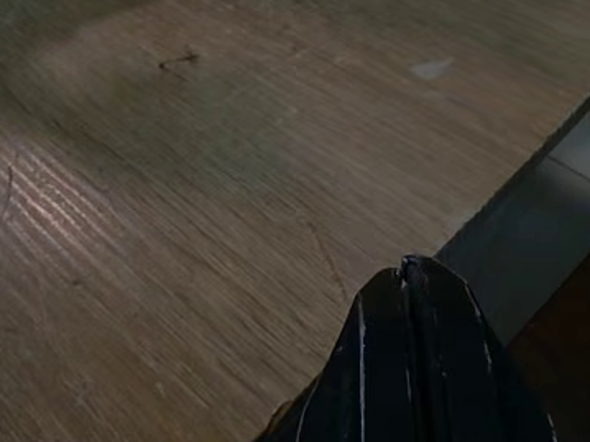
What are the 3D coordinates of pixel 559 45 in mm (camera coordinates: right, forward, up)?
(89, 215, 59)

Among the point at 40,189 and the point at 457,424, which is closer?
the point at 457,424

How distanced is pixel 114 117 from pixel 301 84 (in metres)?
0.057

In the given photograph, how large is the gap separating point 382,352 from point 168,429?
6.7cm

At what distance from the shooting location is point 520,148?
183 mm

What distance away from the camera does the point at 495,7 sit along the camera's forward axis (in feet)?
0.761

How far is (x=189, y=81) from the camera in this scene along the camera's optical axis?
0.693 ft

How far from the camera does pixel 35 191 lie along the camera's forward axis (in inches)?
7.07

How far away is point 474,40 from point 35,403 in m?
0.170

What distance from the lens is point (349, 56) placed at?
0.711ft

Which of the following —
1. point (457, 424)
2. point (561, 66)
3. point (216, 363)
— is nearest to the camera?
point (457, 424)

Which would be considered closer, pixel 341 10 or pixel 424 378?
pixel 424 378

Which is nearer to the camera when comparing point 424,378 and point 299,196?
point 424,378

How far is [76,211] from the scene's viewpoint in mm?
174

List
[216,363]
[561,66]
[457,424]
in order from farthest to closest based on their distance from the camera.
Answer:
[561,66]
[216,363]
[457,424]

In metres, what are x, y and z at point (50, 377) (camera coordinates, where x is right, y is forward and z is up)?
(-0.049, 0.141, -0.032)

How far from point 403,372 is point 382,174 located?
0.348 feet

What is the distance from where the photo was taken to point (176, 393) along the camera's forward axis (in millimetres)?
137

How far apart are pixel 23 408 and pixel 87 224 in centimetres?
4.9

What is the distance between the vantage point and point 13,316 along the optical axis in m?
0.152

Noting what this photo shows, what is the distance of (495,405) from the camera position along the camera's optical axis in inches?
2.82

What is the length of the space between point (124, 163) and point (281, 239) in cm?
5.3

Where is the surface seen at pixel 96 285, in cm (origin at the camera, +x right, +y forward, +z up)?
(-4.5, 15.7, -1.4)
